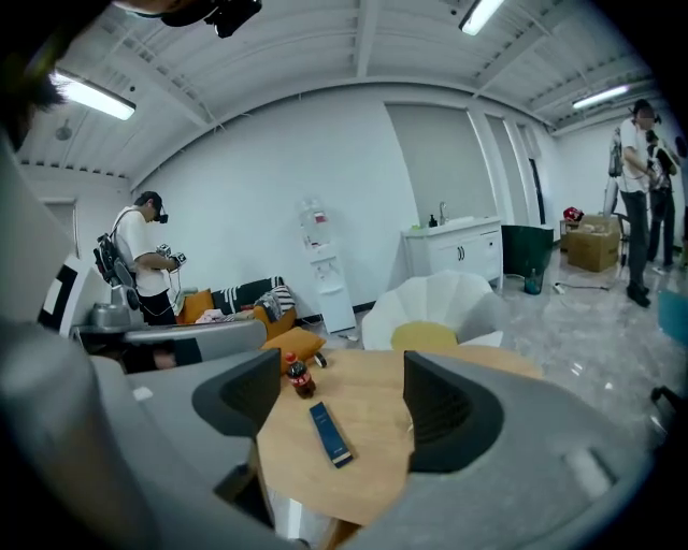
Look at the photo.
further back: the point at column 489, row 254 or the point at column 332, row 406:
The point at column 489, row 254
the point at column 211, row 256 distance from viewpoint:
1.7 m
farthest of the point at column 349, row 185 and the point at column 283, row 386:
The point at column 349, row 185
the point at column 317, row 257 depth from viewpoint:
1.4 m
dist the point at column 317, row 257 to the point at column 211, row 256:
1.4 m
